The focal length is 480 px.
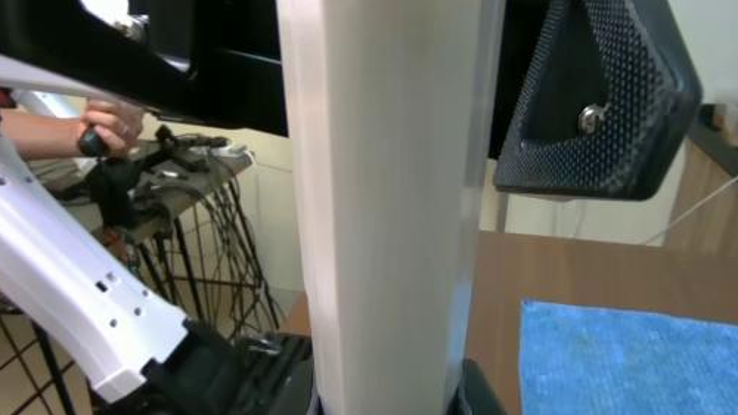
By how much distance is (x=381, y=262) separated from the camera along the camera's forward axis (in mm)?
63

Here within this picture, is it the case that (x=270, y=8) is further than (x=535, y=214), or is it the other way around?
(x=535, y=214)

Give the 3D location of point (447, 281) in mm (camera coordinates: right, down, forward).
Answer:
(11, 10, 65)

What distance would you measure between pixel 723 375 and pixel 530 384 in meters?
0.222

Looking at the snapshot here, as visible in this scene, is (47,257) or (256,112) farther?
(47,257)

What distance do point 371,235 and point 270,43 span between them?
91 millimetres

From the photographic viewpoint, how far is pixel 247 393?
15.18 inches

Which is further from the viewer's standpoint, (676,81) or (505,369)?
(505,369)

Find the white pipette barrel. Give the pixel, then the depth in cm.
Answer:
(387, 172), 5.8 cm

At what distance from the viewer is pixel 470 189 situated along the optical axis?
62mm

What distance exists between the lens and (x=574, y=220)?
4.720 feet

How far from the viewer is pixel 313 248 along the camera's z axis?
0.222 ft

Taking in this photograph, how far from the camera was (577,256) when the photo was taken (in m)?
0.762

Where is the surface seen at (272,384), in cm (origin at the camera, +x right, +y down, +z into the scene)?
(-10.3, 19.1, 51.8)

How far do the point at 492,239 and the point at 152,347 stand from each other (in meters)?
0.599

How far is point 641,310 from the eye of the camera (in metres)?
0.633

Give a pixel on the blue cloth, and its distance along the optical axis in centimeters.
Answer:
[653,378], 52.5 centimeters

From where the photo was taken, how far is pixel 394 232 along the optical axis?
6.1cm

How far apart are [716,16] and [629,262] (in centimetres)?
88.2
